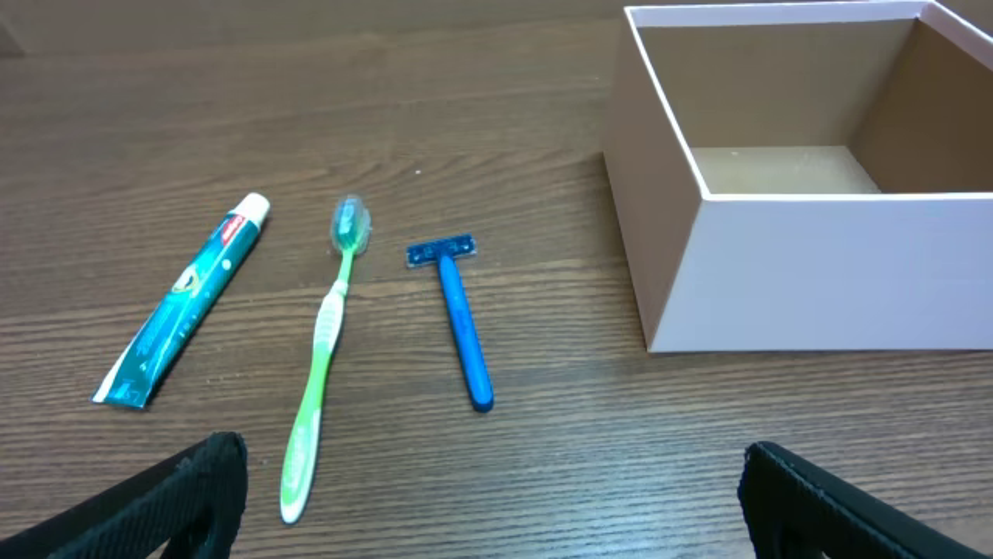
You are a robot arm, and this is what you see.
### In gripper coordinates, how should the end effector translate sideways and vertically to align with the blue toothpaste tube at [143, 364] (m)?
In the gripper's frame, pointing the fingers straight at the blue toothpaste tube at [143, 364] calls for a shift of 0.179 m left and 0.075 m down.

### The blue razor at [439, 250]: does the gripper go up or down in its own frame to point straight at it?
In the tool frame, the vertical direction toward the blue razor at [439, 250] is down.

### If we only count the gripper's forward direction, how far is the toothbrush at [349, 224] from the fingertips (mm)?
The toothbrush at [349, 224] is 218 mm ahead.

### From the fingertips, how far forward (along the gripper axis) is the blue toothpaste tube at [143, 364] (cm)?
The blue toothpaste tube at [143, 364]: 13.5 cm.

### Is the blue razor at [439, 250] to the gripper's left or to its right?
That's left.

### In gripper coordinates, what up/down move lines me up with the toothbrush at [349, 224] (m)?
In gripper coordinates, the vertical correction needed to align with the toothbrush at [349, 224] is 0.030 m down.

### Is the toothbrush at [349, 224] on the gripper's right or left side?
Looks like left.

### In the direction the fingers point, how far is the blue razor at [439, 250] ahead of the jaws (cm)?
That'd be 21.2 cm.

